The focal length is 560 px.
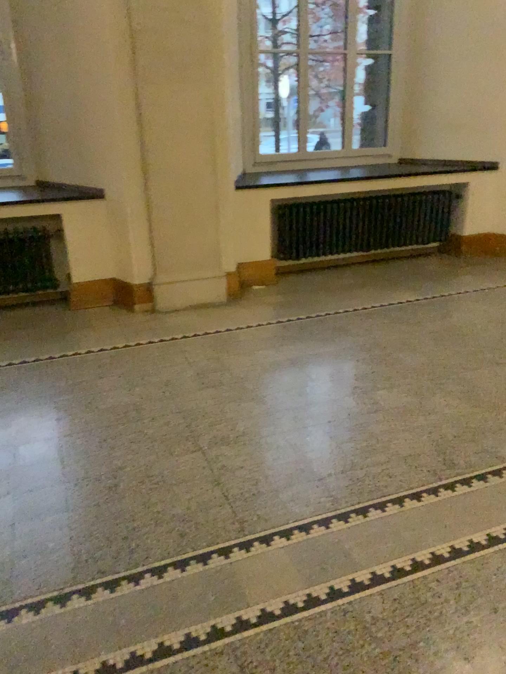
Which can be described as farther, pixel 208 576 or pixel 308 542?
pixel 308 542

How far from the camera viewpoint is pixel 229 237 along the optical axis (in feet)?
15.6

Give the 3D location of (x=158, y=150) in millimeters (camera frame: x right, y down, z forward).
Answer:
(-690, -1323, 4098)

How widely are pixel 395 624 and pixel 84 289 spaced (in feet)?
11.9

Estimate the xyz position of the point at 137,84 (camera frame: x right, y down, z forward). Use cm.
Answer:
(-81, -174, 394)

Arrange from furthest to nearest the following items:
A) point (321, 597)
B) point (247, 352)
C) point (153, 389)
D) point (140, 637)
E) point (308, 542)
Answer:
1. point (247, 352)
2. point (153, 389)
3. point (308, 542)
4. point (321, 597)
5. point (140, 637)

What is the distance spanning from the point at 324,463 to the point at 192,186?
259 cm

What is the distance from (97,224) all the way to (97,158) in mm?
503

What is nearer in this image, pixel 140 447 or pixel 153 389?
pixel 140 447

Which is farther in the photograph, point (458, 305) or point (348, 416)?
point (458, 305)

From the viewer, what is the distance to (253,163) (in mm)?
4957

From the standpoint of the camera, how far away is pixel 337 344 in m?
3.69

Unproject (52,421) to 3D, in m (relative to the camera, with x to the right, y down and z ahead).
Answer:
(-1.02, 0.47, 2.85)

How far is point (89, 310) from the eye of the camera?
178 inches

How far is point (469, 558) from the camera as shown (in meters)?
1.90

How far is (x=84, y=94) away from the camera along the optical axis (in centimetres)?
420

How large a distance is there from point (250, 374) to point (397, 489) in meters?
1.28

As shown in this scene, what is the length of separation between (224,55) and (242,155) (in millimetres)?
860

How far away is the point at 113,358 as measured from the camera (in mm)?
3596

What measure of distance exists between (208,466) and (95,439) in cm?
60

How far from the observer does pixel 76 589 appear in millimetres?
1815

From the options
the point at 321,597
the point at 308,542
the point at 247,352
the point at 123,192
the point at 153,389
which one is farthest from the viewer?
the point at 123,192

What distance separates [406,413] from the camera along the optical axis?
9.32ft
